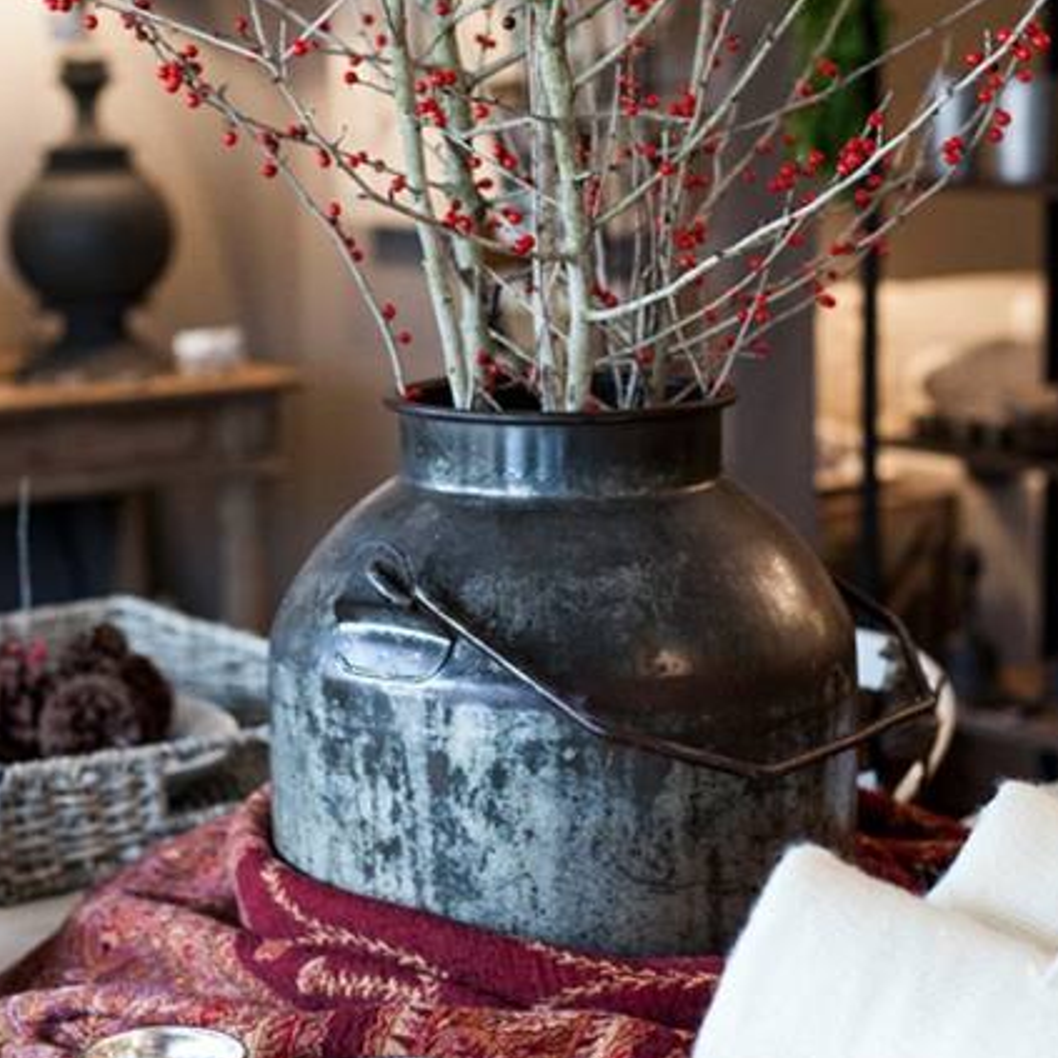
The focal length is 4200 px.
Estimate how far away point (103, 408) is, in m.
4.42
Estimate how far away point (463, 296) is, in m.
1.90
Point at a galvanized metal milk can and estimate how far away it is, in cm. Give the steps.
Location: (561, 686)
Edges: (271, 666), (921, 706)
Size in pixels = sqrt((921 - 271)**2 + (706 - 666)**2) = 651 px
True size ~ 28.0 cm
Distance from the camera = focal length * true size / size in pixels = 4200 * 28.0 / 651 = 180.6 cm
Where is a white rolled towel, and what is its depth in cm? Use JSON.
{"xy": [909, 1044], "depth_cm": 149.5}
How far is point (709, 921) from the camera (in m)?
1.79
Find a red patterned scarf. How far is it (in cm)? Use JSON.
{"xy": [423, 1001], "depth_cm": 177.5}
